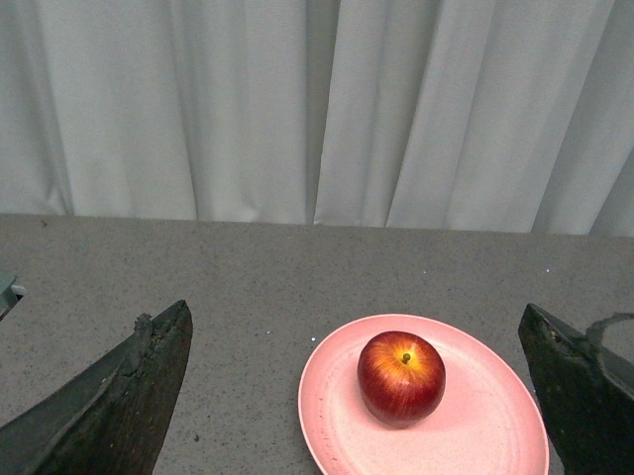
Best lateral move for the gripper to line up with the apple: right.
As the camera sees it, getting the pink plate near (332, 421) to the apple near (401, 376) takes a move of 0.058 m to the right, 0.052 m up and 0.030 m back.
